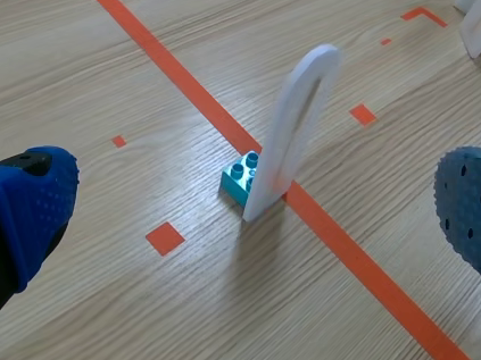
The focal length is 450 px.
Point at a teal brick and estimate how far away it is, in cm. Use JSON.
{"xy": [241, 181], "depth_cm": 32.7}
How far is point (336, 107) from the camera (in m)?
0.409
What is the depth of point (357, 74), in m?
0.441
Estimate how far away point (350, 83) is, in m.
0.431
